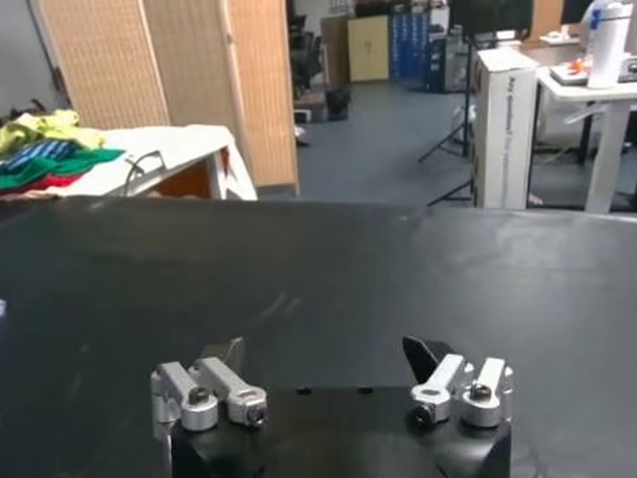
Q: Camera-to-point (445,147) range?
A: 354 cm
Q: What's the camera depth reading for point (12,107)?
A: 342 cm
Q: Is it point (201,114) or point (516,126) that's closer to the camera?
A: point (516,126)
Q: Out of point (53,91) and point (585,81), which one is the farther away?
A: point (53,91)
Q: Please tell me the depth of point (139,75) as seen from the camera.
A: 228 cm
